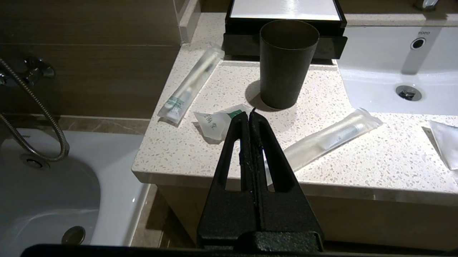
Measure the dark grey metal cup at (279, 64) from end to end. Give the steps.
True span ≈ 12.5 cm
Edges: (267, 105), (294, 20)
Span in pixels = √((294 - 267)² + (105 - 20)²) = 89 px
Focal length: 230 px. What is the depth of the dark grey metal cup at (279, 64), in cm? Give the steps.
Distance from the camera = focal length × true span / span in pixels = 230 × 12.5 / 89 = 32.3 cm
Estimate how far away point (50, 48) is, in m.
0.540
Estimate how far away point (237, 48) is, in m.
0.433
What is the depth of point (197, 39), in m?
0.509
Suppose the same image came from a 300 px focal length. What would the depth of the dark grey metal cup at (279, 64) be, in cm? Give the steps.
Distance from the camera = focal length × true span / span in pixels = 300 × 12.5 / 89 = 42.1 cm
